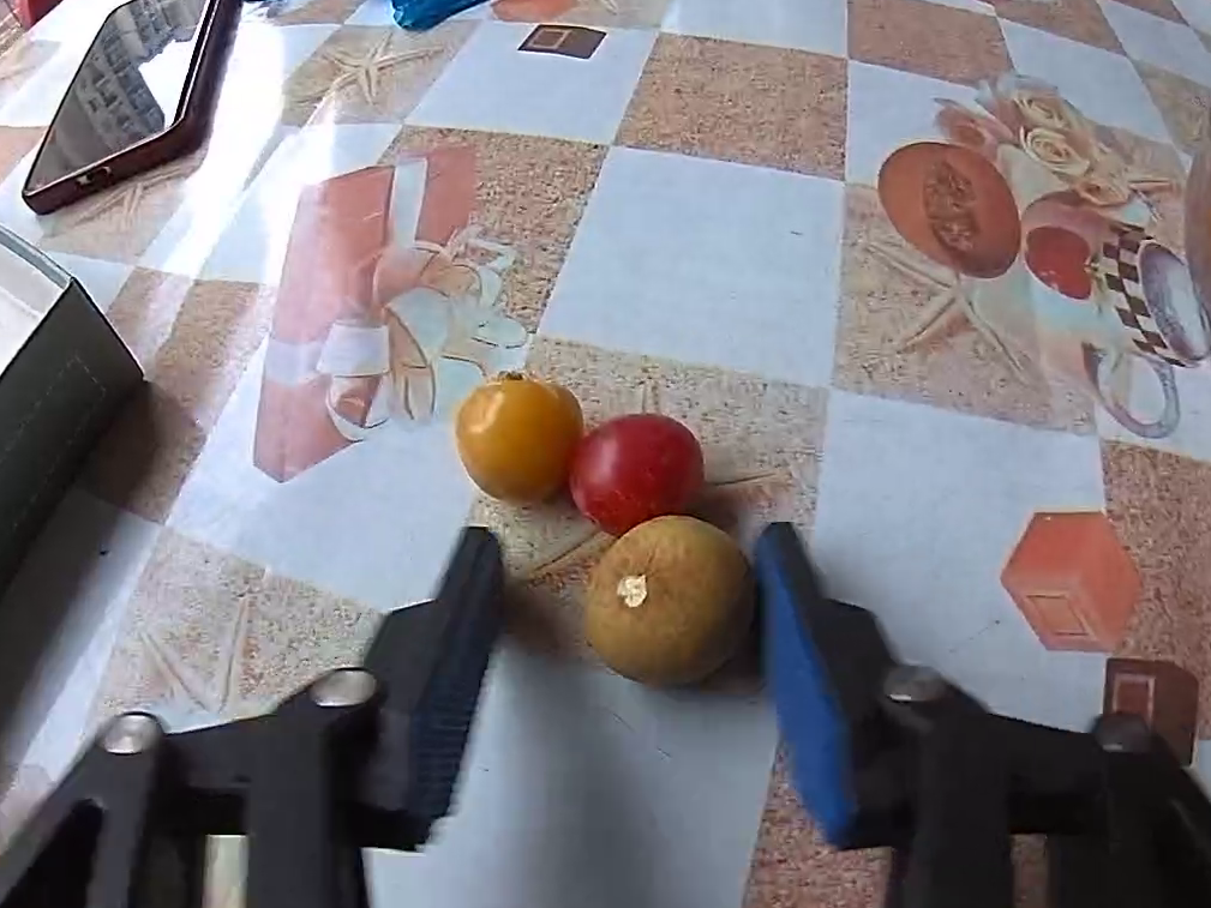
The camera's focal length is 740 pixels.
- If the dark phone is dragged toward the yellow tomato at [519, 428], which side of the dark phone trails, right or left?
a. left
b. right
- a.
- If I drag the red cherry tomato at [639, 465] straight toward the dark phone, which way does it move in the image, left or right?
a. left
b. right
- a.
